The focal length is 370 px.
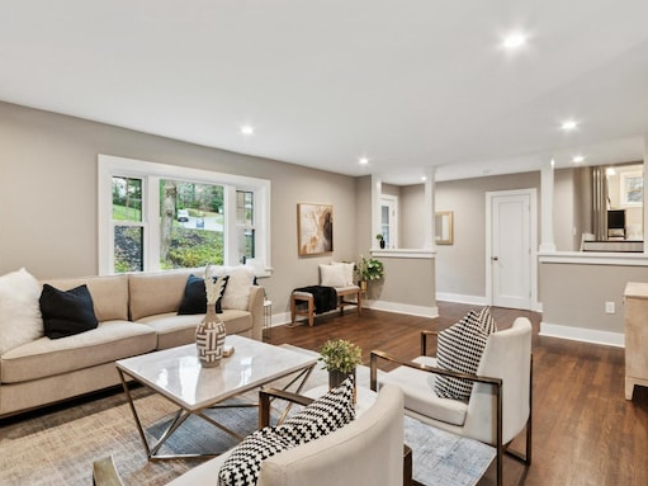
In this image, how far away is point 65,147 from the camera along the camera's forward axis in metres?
3.37

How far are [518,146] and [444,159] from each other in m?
1.01

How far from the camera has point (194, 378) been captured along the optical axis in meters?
2.05

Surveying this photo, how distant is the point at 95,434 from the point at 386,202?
669 cm

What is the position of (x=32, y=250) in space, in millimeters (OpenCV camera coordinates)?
(-2560, 66, 3183)

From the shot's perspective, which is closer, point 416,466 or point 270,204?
point 416,466

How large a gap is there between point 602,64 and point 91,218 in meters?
4.36

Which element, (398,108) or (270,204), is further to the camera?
(270,204)

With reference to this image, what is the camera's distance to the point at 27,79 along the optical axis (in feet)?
8.53

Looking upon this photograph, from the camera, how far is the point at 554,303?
4773mm

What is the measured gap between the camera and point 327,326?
525 centimetres

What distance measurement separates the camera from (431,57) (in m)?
2.38

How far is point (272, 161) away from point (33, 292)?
337cm

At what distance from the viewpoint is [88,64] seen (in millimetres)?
2389

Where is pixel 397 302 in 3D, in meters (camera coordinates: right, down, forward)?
(1.26, 1.02, 6.35)

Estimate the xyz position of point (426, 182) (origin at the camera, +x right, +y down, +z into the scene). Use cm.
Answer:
(167, -99, 602)

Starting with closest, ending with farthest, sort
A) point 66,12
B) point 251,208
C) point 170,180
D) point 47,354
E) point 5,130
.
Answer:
point 66,12, point 47,354, point 5,130, point 170,180, point 251,208

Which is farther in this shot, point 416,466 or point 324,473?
point 416,466

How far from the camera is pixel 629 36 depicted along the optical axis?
214 centimetres

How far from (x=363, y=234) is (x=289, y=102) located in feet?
13.1

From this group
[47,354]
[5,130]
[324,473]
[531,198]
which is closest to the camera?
[324,473]

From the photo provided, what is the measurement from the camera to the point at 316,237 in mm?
6045

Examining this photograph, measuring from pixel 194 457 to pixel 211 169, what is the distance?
3.39 m
